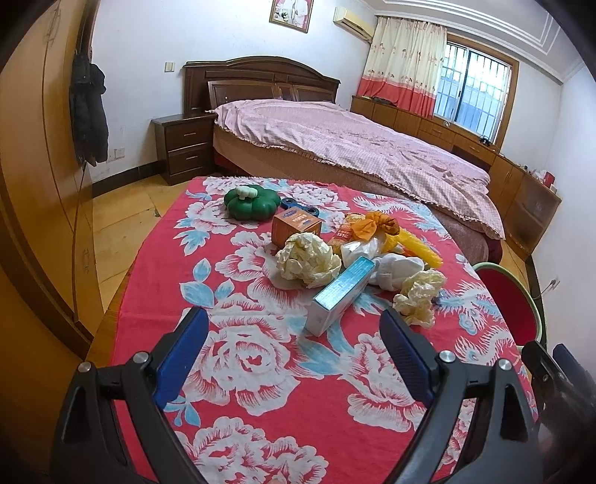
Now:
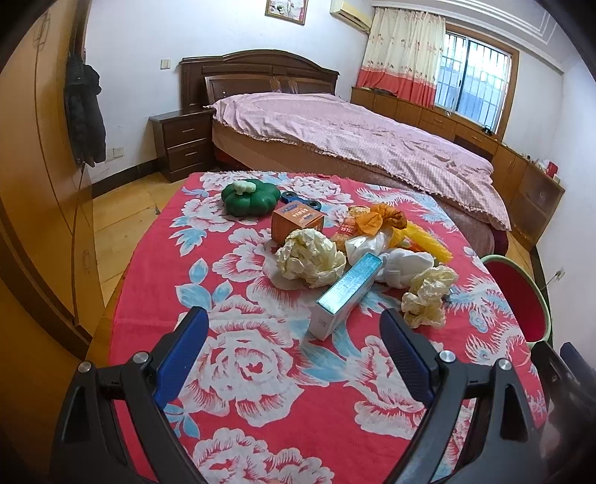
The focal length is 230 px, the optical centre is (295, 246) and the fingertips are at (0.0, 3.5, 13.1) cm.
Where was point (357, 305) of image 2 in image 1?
[351, 305]
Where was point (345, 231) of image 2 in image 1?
[341, 236]
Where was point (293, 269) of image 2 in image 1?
[292, 270]
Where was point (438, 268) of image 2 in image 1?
[428, 272]
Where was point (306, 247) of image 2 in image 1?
[304, 250]
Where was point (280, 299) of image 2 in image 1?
[279, 298]
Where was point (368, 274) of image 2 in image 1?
[361, 276]
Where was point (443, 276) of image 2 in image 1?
[433, 279]
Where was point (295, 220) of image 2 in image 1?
[295, 225]
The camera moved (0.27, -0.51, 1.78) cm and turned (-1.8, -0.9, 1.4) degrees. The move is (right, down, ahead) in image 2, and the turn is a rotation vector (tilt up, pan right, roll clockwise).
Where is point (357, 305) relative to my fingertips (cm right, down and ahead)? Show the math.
Match in image 1: (351, 305)
Lens distortion: small
With the camera's turn undone = (351, 305) rotated by (1.8, 0.9, -1.4) degrees = (356, 296)
Parallax in y = 296 - 305 = -9 px, too small to triangulate
Depth by eye: about 23.8 cm
Right of the camera: about 6.8 cm
Down from the camera: about 6.4 cm
Offset = (right, down, depth) - fingertips = (6.8, 6.4, 23.8) - (0.0, 3.5, 13.1) = (6.8, 2.9, 10.7) cm
Between the fingers? no
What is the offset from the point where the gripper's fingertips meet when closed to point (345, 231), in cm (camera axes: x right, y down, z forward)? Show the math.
Match in image 1: (341, 236)
Lens distortion: small
With the camera's turn undone = (341, 236) rotated by (1.8, 0.9, -1.4) degrees = (345, 228)
Parallax in y = 228 - 231 = -3 px, too small to triangulate
Depth by eye: about 29.0 cm
Right of the camera = (x - centre x) * depth / focal length = (345 - 295) * 29.0 / 230 = 6.3 cm
Down from the camera = (y - centre y) * depth / focal length = (231 - 246) * 29.0 / 230 = -1.9 cm
Offset = (right, down, depth) - fingertips = (6.3, -1.9, 29.0) - (0.0, 3.5, 13.1) = (6.3, -5.4, 15.9) cm
Between the fingers? no
